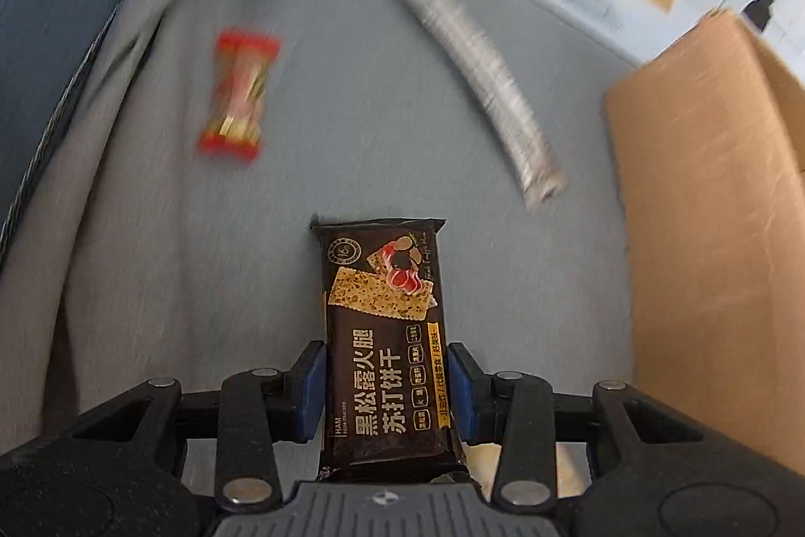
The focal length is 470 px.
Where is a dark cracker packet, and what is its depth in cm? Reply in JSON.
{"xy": [389, 430], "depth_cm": 13.1}
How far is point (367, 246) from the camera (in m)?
0.16
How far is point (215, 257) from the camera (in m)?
0.18
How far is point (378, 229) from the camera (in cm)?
16.6
